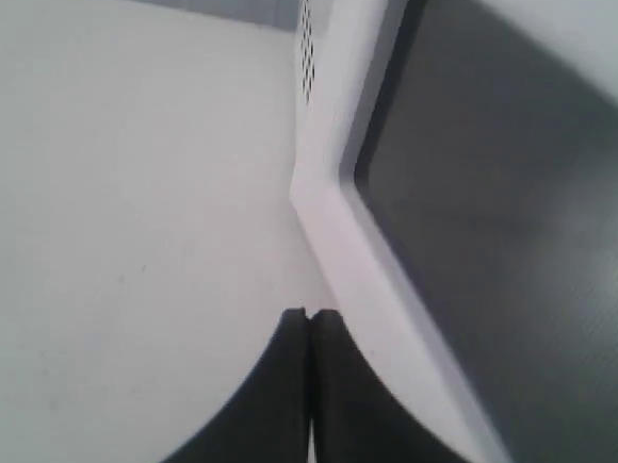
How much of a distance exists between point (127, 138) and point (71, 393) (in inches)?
9.53

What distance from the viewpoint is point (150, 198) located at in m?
0.384

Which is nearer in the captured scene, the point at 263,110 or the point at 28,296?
the point at 28,296

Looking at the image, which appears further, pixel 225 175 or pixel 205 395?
pixel 225 175

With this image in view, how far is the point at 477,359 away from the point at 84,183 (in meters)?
0.292

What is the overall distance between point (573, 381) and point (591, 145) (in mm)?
82

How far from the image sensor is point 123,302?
1.000 feet

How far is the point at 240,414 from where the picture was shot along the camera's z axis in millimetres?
77

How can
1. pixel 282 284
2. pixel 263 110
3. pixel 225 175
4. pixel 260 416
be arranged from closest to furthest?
pixel 260 416, pixel 282 284, pixel 225 175, pixel 263 110

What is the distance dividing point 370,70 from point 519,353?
0.165m

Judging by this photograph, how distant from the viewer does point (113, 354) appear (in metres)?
0.277

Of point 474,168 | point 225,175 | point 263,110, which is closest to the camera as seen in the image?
point 474,168

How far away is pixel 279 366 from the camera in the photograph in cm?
9.0

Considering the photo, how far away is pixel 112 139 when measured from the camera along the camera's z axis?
43.1cm

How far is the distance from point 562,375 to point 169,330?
19.8cm

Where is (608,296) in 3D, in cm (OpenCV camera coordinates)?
(9.6, 2.1, 17.2)

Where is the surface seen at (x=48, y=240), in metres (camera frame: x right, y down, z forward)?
(-0.163, 0.005, 0.329)

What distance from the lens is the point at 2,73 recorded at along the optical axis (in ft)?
1.557

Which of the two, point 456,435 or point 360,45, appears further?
point 360,45

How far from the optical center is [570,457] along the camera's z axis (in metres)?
0.191

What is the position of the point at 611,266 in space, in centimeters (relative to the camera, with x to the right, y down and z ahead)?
(9.6, 1.1, 17.0)

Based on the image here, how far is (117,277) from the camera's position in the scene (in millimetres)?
319

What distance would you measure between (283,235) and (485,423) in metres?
0.199
